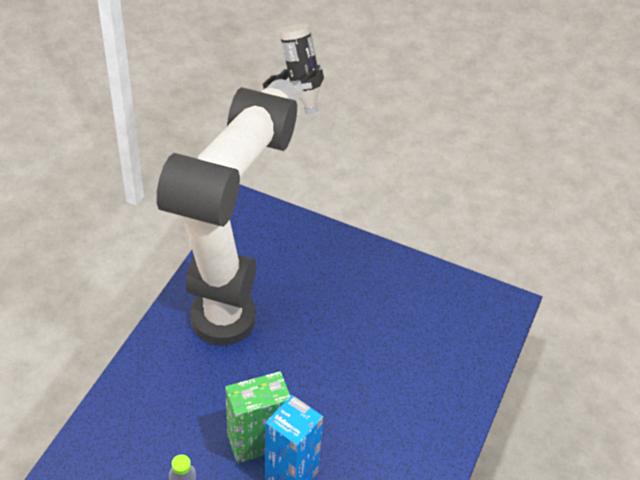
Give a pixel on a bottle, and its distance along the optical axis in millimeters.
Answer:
[300,59], 2169 millimeters

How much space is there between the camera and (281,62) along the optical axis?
3.572 metres

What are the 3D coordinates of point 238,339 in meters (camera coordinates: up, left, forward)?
(-0.199, 0.163, 2.042)

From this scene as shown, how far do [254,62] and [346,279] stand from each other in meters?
1.585

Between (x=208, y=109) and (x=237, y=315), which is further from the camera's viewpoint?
(x=208, y=109)

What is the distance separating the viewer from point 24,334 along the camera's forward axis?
2.769 metres

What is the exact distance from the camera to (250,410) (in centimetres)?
175.7

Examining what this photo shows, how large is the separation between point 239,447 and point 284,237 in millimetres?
559

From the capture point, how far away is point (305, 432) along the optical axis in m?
1.701

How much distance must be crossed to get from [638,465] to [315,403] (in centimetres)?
105.9

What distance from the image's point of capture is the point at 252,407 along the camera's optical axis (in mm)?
1761

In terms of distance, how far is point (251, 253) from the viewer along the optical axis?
86.91 inches

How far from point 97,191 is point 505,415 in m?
1.391

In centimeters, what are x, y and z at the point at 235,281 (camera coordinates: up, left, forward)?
(-7.8, 15.9, 192.3)

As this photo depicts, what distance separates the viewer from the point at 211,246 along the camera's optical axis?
1.786 meters

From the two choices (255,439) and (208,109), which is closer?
(255,439)

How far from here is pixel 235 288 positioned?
192.6 cm

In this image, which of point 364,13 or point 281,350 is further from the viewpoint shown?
point 364,13
